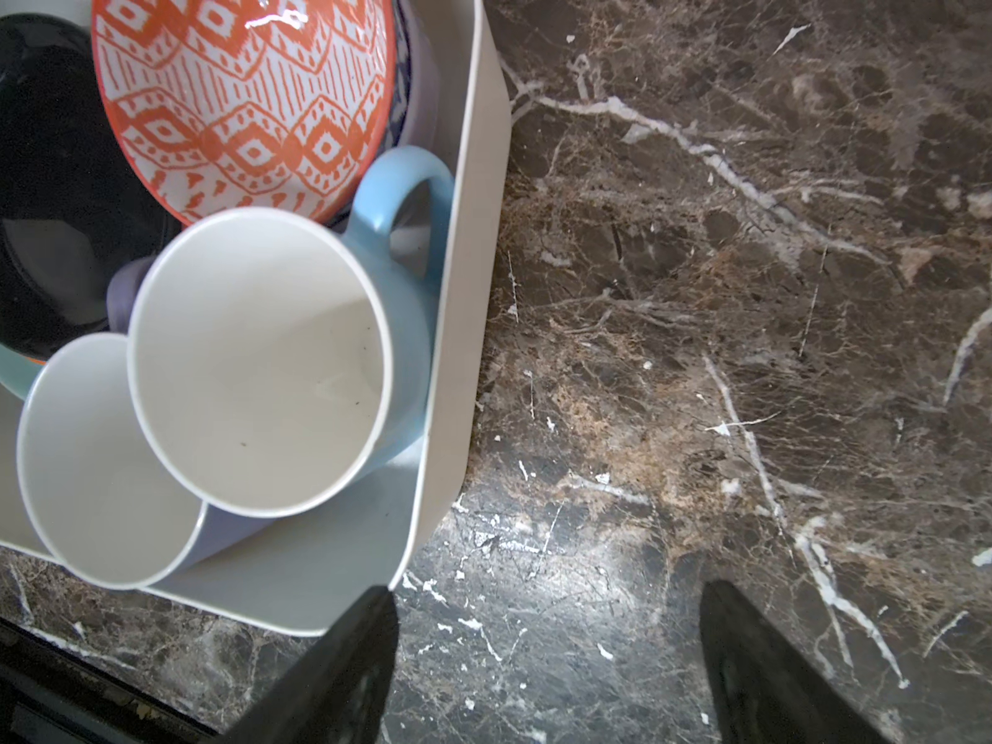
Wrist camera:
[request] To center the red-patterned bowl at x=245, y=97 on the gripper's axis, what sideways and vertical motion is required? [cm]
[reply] Go 13.1 centimeters left and 10.5 centimeters up.
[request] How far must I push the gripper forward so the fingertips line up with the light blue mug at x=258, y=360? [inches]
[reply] 2.9 inches more.
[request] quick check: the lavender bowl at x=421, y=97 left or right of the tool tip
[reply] My answer: left.
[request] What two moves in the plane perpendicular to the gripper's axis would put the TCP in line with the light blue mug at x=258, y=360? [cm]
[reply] Shift 10.3 centimeters left and 2.2 centimeters up.
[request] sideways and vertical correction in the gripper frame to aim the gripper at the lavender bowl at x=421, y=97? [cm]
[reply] Move the gripper 4.5 centimeters left and 10.2 centimeters up.
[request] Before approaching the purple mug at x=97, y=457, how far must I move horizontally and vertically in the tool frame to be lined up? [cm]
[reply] To line the gripper up with the purple mug at x=97, y=457 in its own frame, it should move 18.6 centimeters left and 2.1 centimeters down.
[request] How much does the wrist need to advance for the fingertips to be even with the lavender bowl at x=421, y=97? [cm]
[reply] Looks like 11.6 centimeters.
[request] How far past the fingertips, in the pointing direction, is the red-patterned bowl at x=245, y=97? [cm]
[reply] 15.3 centimeters or so.
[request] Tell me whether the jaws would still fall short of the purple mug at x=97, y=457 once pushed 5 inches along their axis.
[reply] no
